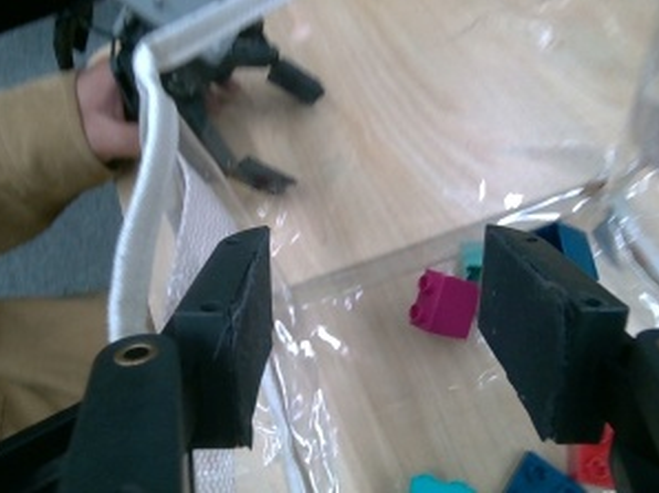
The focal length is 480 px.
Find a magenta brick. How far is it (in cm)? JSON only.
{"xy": [441, 312], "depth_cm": 26.7}
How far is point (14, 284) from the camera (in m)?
1.137
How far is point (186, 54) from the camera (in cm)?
15.2
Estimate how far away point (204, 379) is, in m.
0.072
